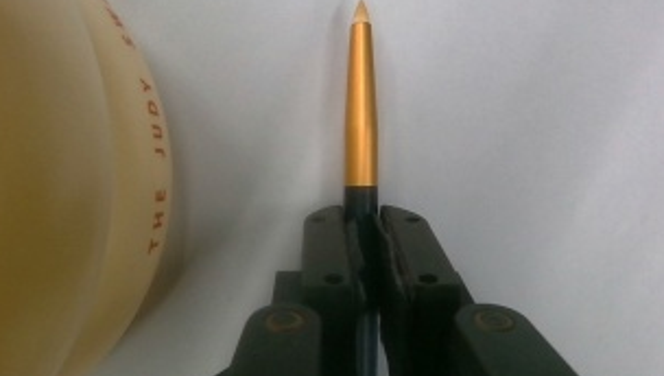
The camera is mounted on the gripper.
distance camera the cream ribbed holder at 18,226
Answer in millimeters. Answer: 45 millimeters.
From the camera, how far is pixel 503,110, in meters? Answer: 0.114 meters.
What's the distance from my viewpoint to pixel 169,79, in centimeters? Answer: 10.5 centimeters.
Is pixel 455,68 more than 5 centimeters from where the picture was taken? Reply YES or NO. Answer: YES.
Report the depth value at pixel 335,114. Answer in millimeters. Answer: 109 millimeters.
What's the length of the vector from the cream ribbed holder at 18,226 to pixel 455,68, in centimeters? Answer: 9.5 centimeters.
